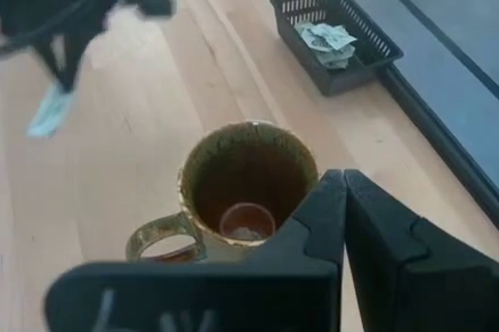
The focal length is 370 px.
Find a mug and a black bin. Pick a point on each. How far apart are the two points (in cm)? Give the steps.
Mug: at (248, 176), depth ≈ 32.4 cm
Black bin: at (327, 6), depth ≈ 53.6 cm
Offset across the image ≈ 23.4 cm
Depth offset = 53.6 - 32.4 = 21.2 cm
Total distance = √(offset across the image² + depth offset²) = √(23.4² + 21.2²) = 31.6 cm
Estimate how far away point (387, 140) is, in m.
0.442
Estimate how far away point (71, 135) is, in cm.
38.6
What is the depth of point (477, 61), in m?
1.934
